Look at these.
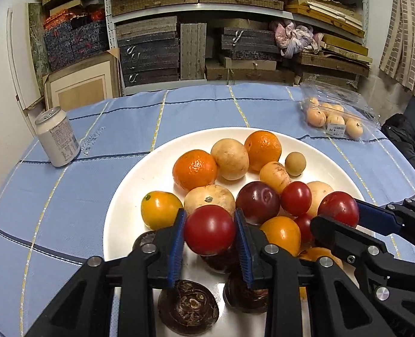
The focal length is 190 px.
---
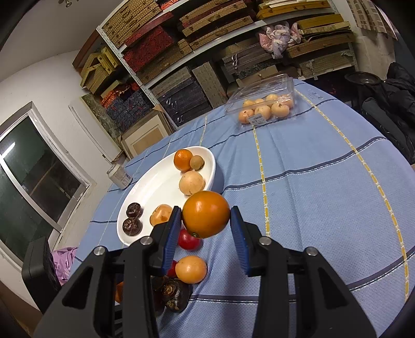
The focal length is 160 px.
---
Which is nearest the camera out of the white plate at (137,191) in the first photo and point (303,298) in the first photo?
It looks like point (303,298) in the first photo is nearer.
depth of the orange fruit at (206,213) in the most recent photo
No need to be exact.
Maybe 11 centimeters.
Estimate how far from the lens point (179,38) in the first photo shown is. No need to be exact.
Roughly 94 centimeters.
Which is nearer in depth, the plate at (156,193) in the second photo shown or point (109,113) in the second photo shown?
I'd say the plate at (156,193) in the second photo shown.
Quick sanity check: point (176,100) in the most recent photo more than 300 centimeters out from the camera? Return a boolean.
False
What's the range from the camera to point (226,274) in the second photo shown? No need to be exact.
16 centimeters, roughly.
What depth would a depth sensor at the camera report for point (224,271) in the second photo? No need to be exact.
Roughly 16 centimeters from the viewpoint.
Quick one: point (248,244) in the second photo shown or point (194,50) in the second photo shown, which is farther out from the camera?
Point (194,50) in the second photo shown.
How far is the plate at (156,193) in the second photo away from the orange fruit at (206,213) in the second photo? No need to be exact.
It comes to 29 centimeters.
